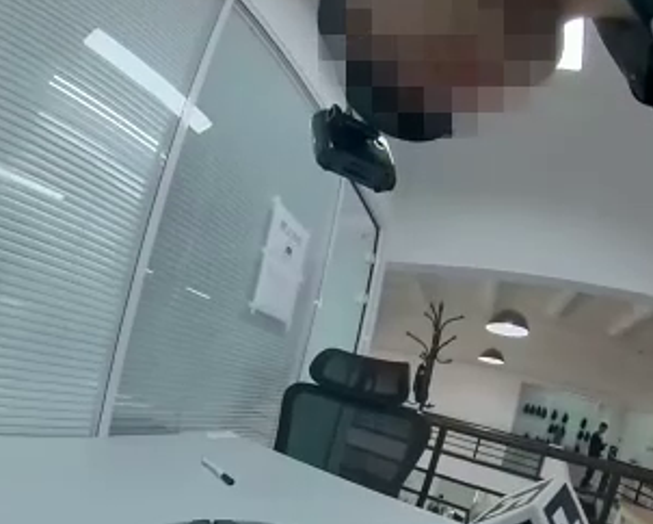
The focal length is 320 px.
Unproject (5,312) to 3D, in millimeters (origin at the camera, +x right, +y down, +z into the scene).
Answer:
(-623, 58, 444)

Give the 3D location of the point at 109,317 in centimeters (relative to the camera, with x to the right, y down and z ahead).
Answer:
(-52.0, 11.1, 67.1)

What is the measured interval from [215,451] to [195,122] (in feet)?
3.284

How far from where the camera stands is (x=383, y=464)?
92.7 centimetres

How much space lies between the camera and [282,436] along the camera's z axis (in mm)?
1055

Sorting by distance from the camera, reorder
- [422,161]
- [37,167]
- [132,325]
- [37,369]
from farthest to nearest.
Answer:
[422,161], [132,325], [37,167], [37,369]

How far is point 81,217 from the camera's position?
62.7cm

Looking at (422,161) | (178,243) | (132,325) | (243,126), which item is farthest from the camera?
(422,161)

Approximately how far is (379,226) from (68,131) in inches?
93.89

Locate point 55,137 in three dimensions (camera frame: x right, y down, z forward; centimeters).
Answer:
(-56.1, -32.4, 57.8)

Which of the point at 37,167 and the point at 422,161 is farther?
the point at 422,161

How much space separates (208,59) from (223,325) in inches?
35.55

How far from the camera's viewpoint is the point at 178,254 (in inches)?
35.26

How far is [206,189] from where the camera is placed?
3.301 ft

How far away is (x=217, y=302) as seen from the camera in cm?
104.7

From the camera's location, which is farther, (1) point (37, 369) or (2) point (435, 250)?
(2) point (435, 250)

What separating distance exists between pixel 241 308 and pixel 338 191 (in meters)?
1.047

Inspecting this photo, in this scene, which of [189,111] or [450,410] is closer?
[189,111]

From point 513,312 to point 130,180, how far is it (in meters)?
4.036

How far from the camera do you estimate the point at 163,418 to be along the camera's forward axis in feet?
2.631

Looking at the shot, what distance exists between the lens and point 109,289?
680mm

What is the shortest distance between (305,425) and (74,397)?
2.566 feet

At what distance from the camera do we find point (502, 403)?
500.3 cm
